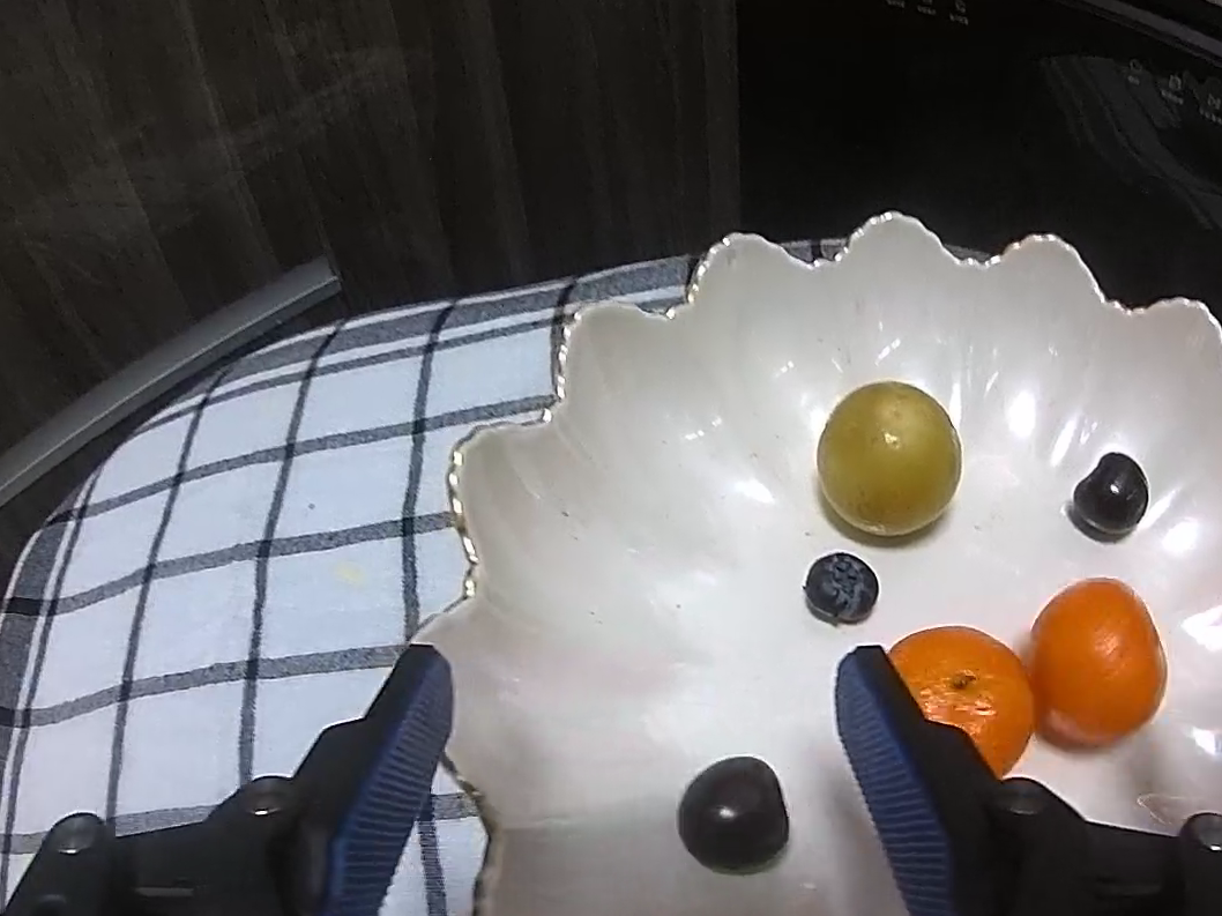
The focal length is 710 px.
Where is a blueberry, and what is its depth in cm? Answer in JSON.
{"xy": [840, 588], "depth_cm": 20.5}
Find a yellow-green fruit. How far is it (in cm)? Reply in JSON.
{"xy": [885, 442], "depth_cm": 20.6}
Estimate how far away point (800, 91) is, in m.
0.556
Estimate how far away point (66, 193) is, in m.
0.339
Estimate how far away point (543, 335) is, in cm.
32.5
